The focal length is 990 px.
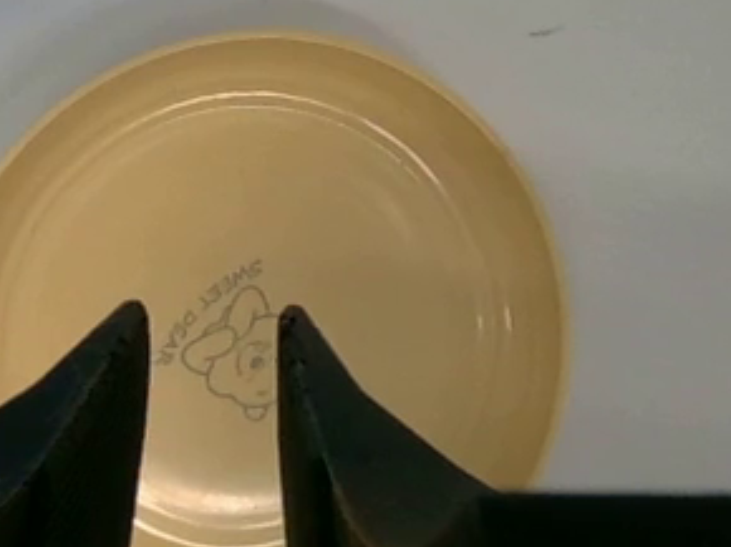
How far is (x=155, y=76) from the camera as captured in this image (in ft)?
0.94

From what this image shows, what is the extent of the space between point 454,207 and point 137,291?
0.347 ft

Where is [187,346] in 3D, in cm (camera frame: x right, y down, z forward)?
(-5.6, 2.3, 31.0)

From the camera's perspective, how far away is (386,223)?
0.32 metres

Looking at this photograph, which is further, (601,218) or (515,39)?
(601,218)

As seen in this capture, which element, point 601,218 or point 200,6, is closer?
point 200,6

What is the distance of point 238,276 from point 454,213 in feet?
0.24

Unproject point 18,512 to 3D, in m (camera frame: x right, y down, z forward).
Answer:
(-0.026, 0.018, 0.073)

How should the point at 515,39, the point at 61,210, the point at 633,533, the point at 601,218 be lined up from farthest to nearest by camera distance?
the point at 601,218
the point at 515,39
the point at 61,210
the point at 633,533

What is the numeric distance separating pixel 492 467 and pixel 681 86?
14.8 centimetres

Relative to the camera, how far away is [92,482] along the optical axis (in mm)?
102

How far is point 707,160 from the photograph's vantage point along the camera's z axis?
0.37 m

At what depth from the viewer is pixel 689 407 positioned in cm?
38.0

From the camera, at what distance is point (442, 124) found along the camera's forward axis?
1.031 feet

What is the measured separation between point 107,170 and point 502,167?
0.12m

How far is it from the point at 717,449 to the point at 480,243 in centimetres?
13.1

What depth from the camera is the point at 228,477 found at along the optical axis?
322 mm

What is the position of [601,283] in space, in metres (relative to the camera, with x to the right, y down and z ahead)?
(0.082, 0.003, 0.360)

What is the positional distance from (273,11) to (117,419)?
21.2 centimetres

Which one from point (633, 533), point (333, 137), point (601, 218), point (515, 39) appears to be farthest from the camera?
point (601, 218)

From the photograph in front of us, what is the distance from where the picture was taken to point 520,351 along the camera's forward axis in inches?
13.32

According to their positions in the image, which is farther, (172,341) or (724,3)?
(724,3)

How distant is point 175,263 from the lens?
11.98 inches
